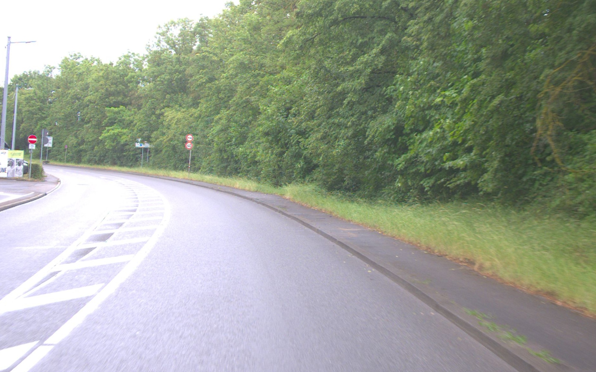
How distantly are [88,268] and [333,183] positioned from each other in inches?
1104

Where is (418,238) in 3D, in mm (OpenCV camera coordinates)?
(2349, 1022, 21437)

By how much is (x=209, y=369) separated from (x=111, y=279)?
264 inches

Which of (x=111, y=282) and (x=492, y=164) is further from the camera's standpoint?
(x=492, y=164)

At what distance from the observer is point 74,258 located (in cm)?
1791

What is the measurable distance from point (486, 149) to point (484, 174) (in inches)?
87.7

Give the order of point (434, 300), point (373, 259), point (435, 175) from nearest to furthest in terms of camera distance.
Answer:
point (434, 300) → point (373, 259) → point (435, 175)

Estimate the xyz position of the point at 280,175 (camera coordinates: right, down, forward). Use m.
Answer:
(-1.04, -0.64, 64.52)

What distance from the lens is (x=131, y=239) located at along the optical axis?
870 inches

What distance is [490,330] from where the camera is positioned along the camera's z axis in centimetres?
977

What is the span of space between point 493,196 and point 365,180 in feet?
47.2

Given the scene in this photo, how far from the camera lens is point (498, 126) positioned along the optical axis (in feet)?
84.7

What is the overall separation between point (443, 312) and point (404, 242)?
945 cm

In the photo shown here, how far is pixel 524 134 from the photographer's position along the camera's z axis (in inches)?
999

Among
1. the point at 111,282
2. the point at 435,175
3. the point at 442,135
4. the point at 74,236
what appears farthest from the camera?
the point at 435,175

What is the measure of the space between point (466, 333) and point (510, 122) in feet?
51.0

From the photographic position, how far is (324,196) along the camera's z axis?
4019 centimetres

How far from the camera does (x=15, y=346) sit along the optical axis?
9.31 m

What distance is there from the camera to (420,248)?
19.8m

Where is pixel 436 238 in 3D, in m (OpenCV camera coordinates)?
(2.50, 0.94, 19.95)

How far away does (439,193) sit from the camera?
34015mm

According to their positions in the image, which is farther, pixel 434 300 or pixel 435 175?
pixel 435 175

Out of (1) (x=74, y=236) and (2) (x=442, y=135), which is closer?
(1) (x=74, y=236)
